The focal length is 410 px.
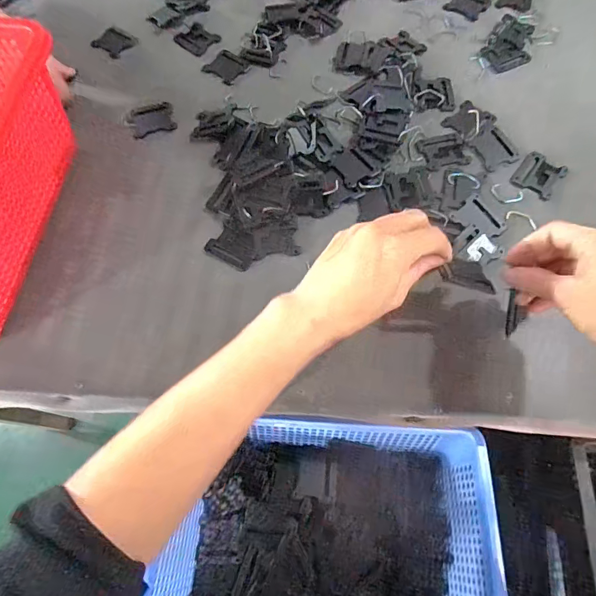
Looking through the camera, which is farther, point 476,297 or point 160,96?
point 160,96

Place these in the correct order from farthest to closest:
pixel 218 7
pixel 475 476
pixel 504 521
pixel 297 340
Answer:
pixel 218 7
pixel 504 521
pixel 475 476
pixel 297 340

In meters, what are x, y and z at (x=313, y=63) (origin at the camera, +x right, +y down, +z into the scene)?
(0.019, -0.301, 0.527)

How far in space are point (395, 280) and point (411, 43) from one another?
41.4 centimetres

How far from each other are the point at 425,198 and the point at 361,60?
21.9cm

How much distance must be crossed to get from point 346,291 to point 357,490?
0.851ft

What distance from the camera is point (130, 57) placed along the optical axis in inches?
21.63

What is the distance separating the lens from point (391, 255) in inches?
10.59

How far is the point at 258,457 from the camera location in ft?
1.44

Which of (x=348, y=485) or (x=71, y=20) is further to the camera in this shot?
(x=71, y=20)

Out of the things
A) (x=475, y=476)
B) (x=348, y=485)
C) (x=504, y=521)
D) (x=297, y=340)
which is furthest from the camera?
(x=504, y=521)

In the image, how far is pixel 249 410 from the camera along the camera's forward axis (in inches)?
10.55

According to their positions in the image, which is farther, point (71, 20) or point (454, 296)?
point (71, 20)

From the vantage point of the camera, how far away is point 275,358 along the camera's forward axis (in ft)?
0.88

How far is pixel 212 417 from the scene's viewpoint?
25.5 centimetres

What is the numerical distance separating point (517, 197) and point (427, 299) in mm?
158

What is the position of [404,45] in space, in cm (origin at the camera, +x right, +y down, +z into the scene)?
(13.6, -32.5, 52.8)

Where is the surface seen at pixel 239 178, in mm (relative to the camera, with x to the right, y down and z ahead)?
(-60, -123, 422)

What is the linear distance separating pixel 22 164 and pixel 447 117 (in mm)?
450

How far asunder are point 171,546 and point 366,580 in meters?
0.19

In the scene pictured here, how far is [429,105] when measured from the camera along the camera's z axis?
0.49 metres

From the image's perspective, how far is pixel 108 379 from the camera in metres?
0.38

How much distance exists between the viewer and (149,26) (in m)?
0.57
